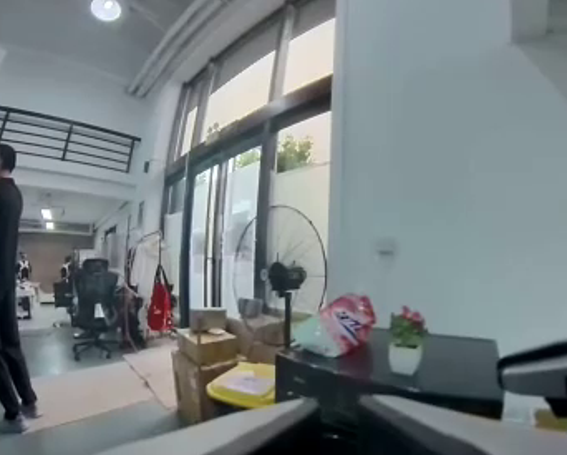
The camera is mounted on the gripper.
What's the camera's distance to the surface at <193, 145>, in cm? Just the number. 363.6
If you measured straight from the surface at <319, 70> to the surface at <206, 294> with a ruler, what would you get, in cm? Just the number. 259.6
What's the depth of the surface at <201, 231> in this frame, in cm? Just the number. 316.9
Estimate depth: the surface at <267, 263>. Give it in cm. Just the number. 227.5
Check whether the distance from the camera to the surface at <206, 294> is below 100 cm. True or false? False.
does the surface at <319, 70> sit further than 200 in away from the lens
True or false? False.
